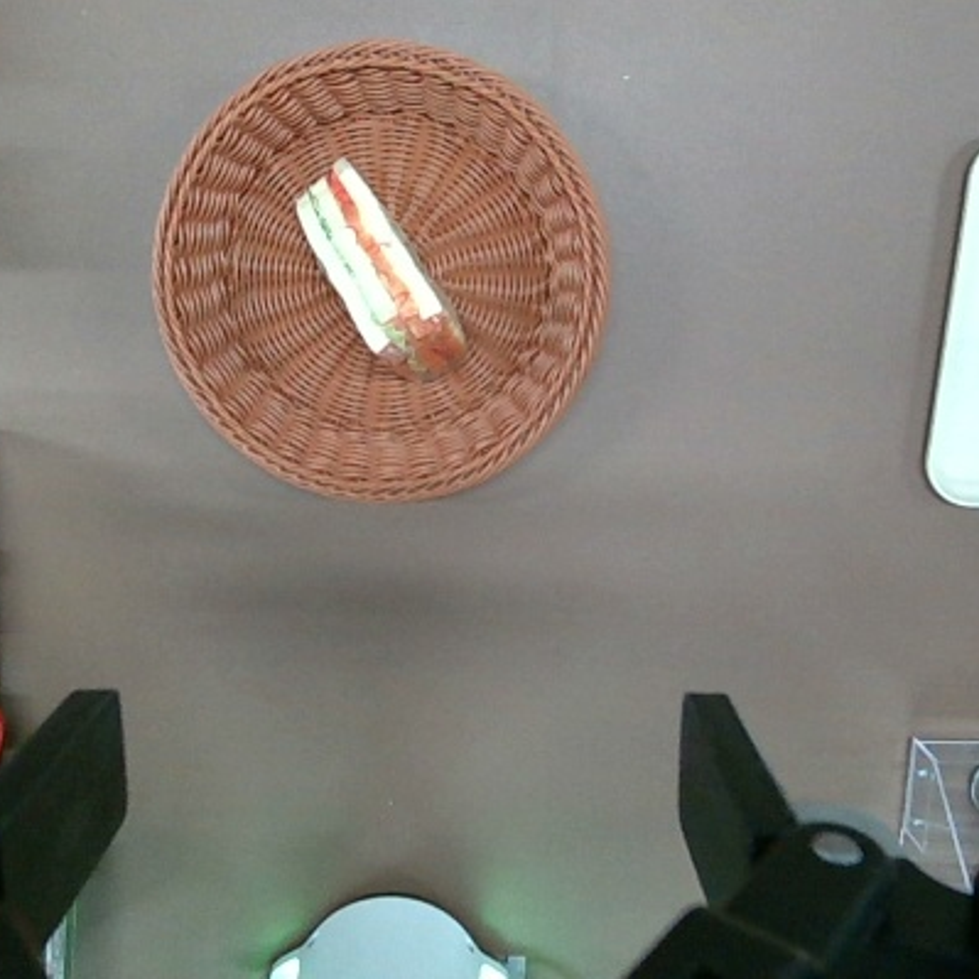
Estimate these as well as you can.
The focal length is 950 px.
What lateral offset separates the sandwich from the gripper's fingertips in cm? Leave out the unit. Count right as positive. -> -4.3
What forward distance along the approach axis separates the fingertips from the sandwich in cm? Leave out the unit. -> 41.1
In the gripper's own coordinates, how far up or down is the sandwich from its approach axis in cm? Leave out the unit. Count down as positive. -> -6.4
